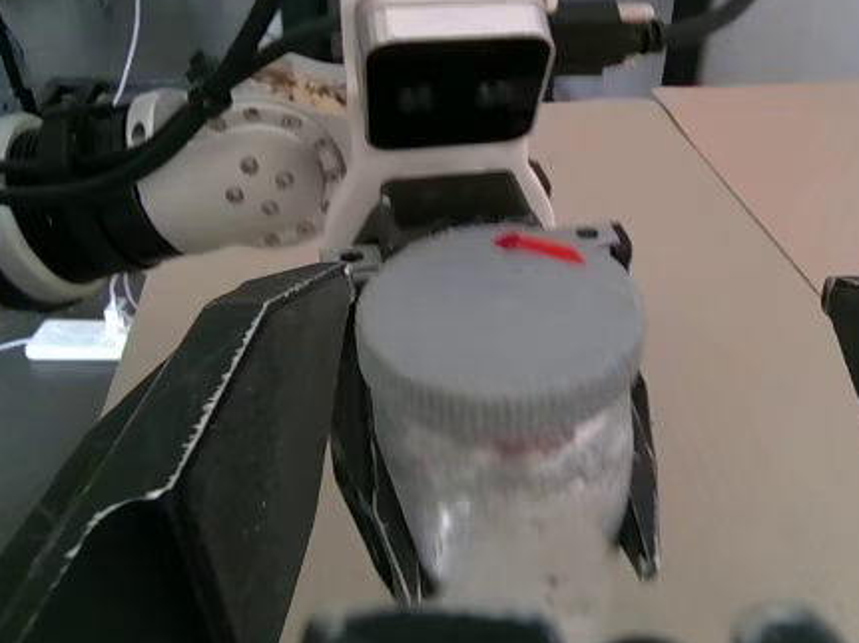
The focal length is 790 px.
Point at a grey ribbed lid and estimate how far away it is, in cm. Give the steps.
Position in the image: (487, 343)
Endpoints: (355, 332), (642, 332)
Size in pixels = 642 - 355 = 287 px
Real size ≈ 4.4 cm
Depth = focal length * real size / size in pixels = 790 * 4.4 / 287 = 12.1 cm
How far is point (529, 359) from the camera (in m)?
0.11
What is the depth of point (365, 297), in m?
0.13
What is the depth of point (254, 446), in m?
0.07
